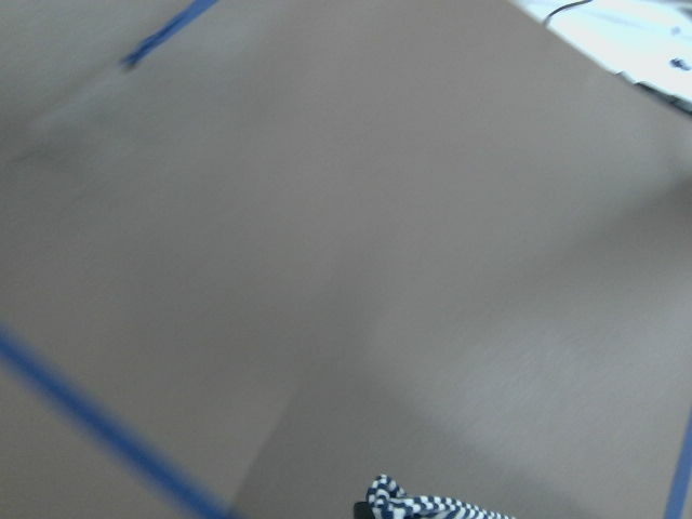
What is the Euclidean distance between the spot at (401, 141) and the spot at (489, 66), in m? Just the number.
0.112

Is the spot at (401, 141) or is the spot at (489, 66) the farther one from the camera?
spot at (489, 66)

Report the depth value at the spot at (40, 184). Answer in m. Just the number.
0.262

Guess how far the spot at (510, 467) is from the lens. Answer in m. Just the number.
0.259

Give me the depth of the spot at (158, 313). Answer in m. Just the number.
0.250

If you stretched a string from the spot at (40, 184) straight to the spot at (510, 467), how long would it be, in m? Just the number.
0.285

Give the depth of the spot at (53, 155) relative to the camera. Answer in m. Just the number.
0.270

